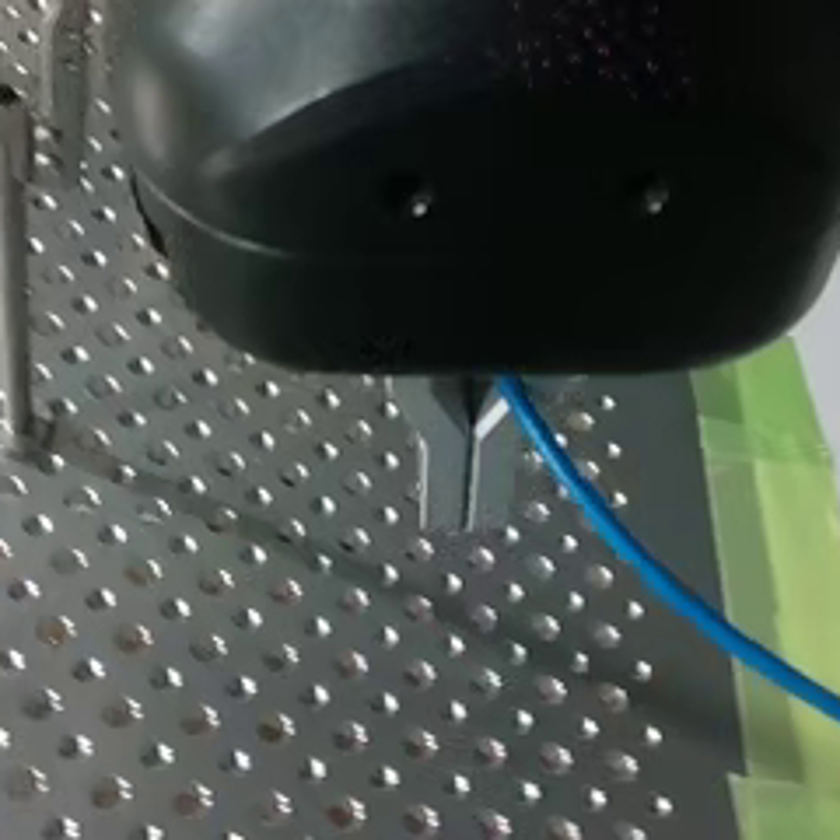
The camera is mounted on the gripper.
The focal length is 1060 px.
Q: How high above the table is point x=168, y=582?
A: approximately 0.0cm
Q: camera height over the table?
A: approximately 27.6cm
